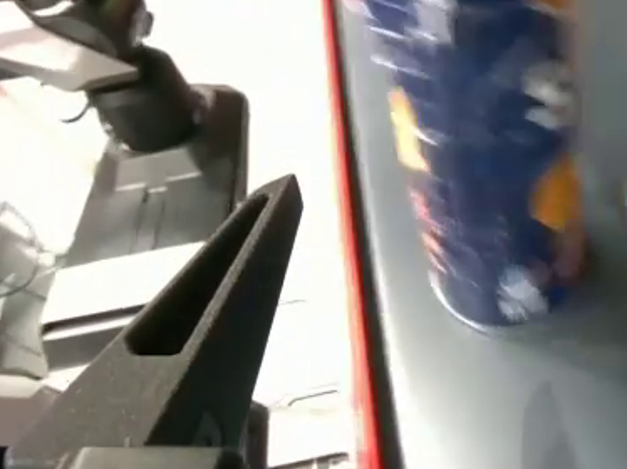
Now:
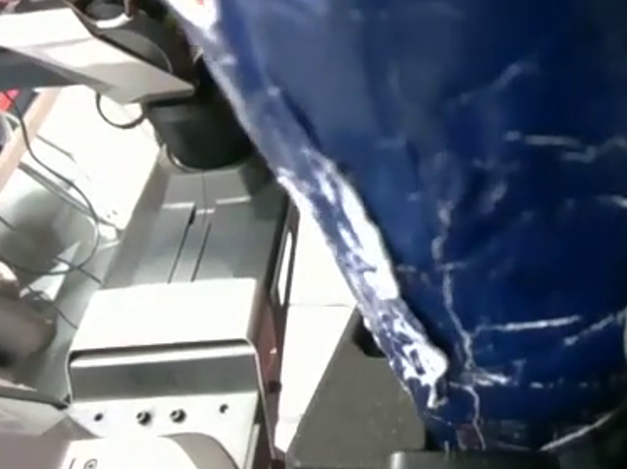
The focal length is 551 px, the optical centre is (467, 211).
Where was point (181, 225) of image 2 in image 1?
[136, 204]
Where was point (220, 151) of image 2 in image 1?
[167, 132]
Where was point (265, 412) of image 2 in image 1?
hidden
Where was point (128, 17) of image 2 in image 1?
[71, 3]
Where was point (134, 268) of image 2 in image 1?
[94, 250]
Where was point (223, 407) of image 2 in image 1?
hidden
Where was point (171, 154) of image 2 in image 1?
[120, 141]
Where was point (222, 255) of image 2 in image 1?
[178, 227]
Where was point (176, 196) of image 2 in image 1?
[128, 179]
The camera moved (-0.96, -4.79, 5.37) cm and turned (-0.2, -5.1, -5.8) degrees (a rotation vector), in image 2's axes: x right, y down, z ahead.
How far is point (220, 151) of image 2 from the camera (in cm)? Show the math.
Same point in image 1: (167, 132)
Lens distortion: small
With the camera's turn undone = (167, 132) rotated by (0.2, 5.1, 5.8) degrees = (237, 107)
Disparity in y = 107 − 151 = -44 px
Pixels from centre = 107 − 211 = -104 px
Depth = (focal length × move down − pixels from centre × move ahead) / disparity = (551 × (-4.79) − (-104) × 5.37) / (-44) = (-2639.29 − (-558.48)) / (-44) = -2080.81 / (-44) = 47.3 cm
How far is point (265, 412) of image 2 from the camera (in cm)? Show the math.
Same point in image 1: hidden, so can't triangulate
Depth by eye ≈ 39.2 cm
